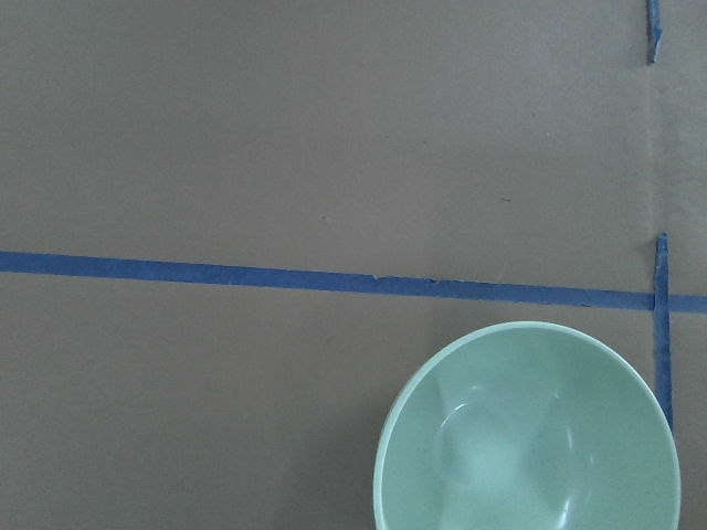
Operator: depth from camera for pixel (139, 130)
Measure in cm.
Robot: 26.5cm
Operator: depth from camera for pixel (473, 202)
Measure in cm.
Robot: 28.4cm
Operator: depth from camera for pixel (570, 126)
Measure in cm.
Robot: 29.7cm
